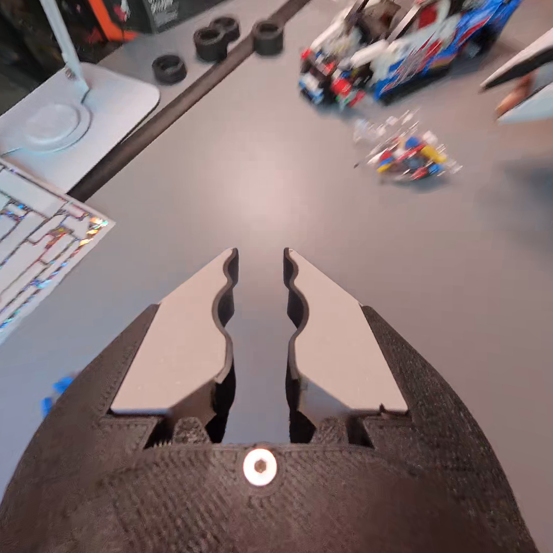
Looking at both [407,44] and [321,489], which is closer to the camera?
[321,489]

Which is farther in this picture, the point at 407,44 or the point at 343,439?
the point at 407,44

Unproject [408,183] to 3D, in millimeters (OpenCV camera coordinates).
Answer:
(130, -93, 285)

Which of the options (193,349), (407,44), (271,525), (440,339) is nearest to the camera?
(271,525)

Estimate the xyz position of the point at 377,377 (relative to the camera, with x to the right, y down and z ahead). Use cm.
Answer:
(2.6, 2.6, 7.2)

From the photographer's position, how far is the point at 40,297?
235mm

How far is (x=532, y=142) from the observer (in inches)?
11.90

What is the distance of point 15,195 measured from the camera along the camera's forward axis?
10.83 inches

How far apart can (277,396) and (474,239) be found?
220mm

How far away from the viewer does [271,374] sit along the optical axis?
211 millimetres

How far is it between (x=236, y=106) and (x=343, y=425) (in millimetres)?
368

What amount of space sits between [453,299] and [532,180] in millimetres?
158

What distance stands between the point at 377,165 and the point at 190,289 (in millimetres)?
261

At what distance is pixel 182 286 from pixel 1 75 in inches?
94.13

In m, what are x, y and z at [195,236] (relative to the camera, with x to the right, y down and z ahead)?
(-0.078, -0.037, 0.262)

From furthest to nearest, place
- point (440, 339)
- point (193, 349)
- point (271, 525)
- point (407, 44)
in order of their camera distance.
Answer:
point (407, 44) > point (440, 339) > point (193, 349) > point (271, 525)

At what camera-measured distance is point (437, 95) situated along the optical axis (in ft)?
1.096

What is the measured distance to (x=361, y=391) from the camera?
0.069 meters

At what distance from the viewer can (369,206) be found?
0.899ft

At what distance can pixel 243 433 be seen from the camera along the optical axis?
19.5 centimetres

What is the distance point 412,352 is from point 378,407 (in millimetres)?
22

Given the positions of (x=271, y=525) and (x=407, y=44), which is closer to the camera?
(x=271, y=525)

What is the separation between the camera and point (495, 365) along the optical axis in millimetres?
214
